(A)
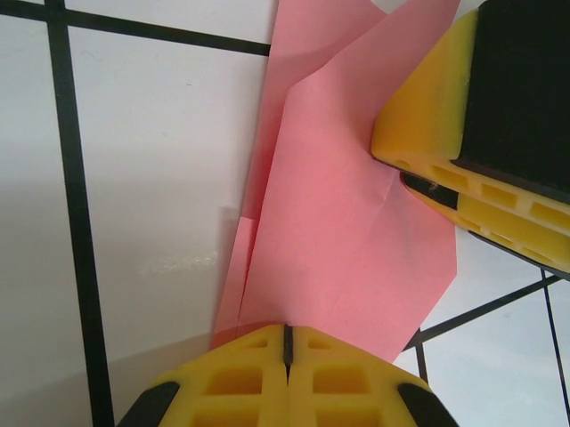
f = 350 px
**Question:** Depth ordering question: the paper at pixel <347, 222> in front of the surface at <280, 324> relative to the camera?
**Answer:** no

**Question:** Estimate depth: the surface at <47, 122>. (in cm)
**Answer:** about 8cm

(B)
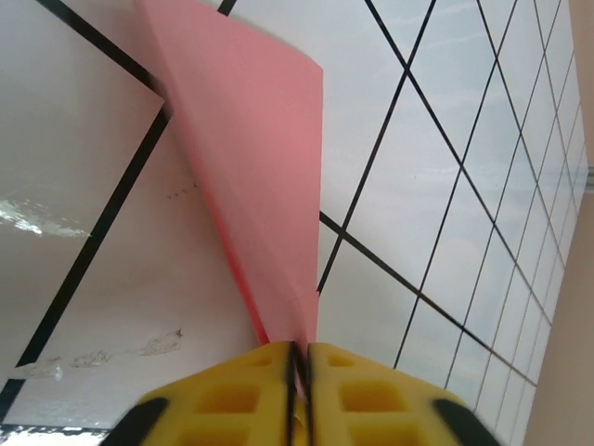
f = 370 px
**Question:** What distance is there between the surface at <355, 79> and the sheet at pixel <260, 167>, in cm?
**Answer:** about 7cm

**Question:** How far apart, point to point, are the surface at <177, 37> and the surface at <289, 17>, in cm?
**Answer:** about 5cm

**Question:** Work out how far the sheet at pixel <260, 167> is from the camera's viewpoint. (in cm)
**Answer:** about 14cm

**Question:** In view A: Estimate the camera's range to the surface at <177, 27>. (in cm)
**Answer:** about 9cm

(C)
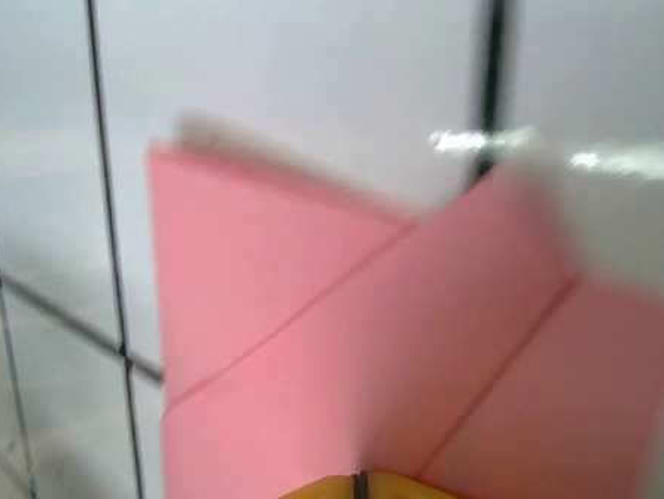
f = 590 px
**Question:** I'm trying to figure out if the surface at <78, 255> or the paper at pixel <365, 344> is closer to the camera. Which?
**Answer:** the paper at pixel <365, 344>

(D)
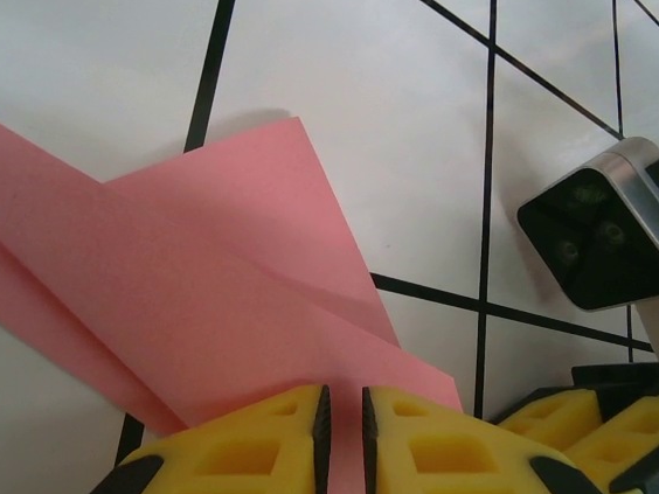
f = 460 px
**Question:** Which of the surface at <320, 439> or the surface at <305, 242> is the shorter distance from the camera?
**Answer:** the surface at <320, 439>

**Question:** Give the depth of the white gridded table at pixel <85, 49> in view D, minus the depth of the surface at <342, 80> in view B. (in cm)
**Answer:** -7cm

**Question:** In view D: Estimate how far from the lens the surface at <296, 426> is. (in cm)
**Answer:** about 7cm

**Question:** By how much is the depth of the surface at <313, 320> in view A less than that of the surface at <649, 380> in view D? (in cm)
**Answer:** 3cm

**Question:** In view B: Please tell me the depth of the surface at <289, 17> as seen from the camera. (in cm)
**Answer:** about 14cm

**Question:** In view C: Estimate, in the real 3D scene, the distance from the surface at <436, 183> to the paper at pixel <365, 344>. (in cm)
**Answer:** about 3cm

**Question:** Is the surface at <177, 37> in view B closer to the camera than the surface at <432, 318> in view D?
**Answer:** yes

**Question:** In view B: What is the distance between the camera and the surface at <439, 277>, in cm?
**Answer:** about 27cm

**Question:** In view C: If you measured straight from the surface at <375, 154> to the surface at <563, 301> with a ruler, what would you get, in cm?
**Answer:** about 3cm

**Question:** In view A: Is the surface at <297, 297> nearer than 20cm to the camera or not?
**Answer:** yes

